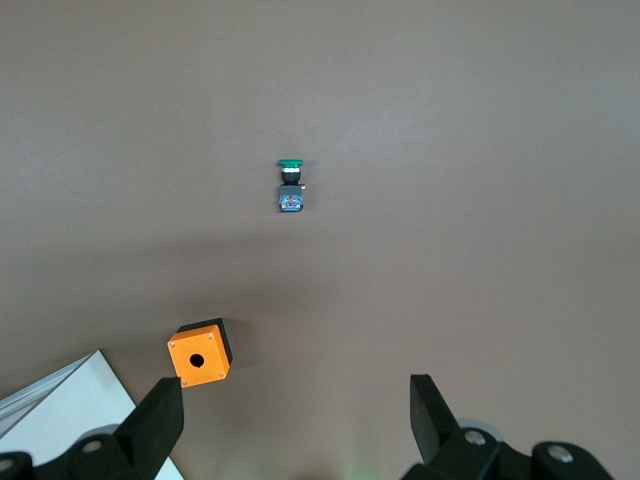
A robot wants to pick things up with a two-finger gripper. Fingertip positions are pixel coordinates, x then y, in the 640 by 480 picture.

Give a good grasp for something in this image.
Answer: [[274, 185], [310, 186]]

